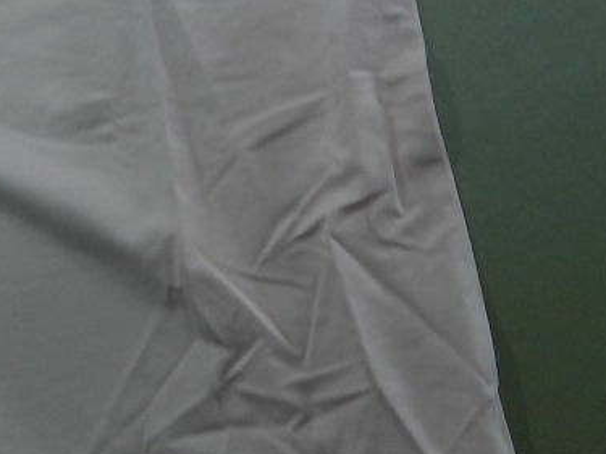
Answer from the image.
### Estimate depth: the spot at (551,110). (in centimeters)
~26.8 cm.

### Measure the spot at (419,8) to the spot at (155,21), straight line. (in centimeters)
~10.6 cm.

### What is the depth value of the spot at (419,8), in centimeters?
~28.3 cm.

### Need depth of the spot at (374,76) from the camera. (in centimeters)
~28.0 cm.

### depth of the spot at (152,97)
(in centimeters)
~29.3 cm.

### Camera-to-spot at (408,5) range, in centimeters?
~28.3 cm.

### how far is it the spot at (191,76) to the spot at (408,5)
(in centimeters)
~8.9 cm.

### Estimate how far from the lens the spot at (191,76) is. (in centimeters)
~29.1 cm.

